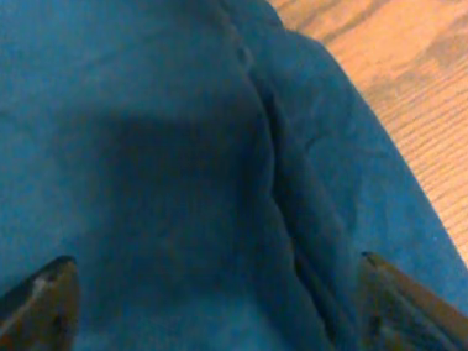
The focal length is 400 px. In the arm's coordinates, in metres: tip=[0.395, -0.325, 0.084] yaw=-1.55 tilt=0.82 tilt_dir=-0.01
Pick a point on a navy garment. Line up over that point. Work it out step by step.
Navy garment: pixel (84, 110)
Spot straight below the gripper: (208, 294)
Gap right in the image: about -0.046 m
Gap up in the image: about 0.062 m
Image right, in the arm's axes = (cos(yaw), sin(yaw)) = (cos(-1.55), sin(-1.55)) = (0.021, -1.000)
Image up, in the arm's axes = (-sin(yaw), cos(yaw)) = (1.000, 0.021)
Move = gap right * image right + gap up * image up = -0.046 * (0.021, -1.000) + 0.062 * (1.000, 0.021) = (0.061, 0.047) m
Goal = tip + move = (0.395, -0.325) + (0.061, 0.047) = (0.456, -0.278) m
Length of the move = sqrt(0.061^2 + 0.047^2) = 0.077 m
Already lined up (within 0.02 m)? 0.077 >= 0.02, so no
